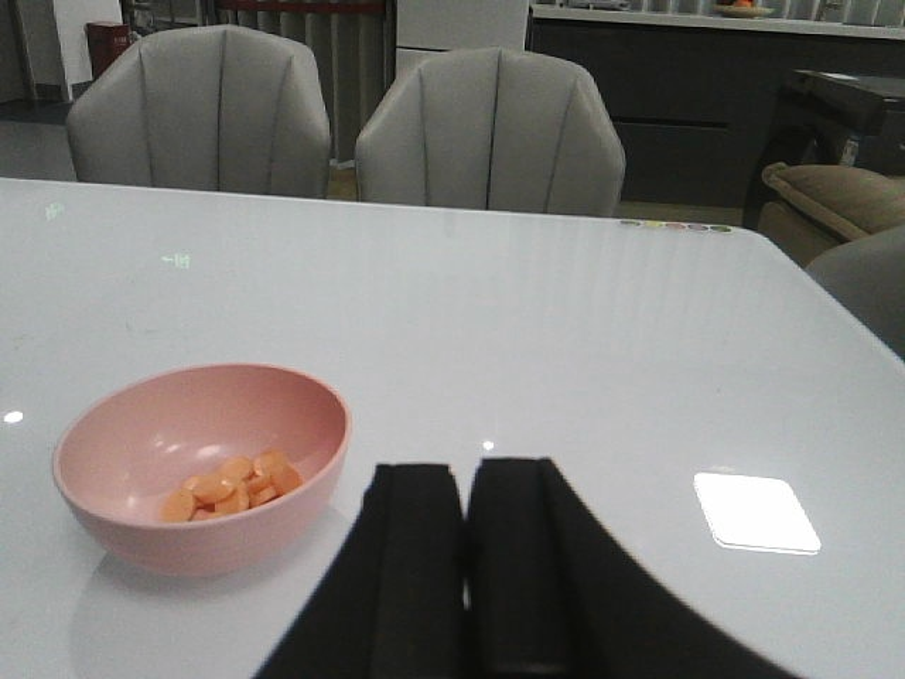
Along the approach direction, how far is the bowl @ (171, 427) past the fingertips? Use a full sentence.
Along the tool axis, the bowl sits beyond the tool tip by 23.1 cm.
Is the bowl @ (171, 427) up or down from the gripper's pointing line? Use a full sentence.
To aim directly at the bowl @ (171, 427), the end effector must shift, in its own frame, down.
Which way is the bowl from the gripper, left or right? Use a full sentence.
For alignment with the bowl, the direction of travel is left.
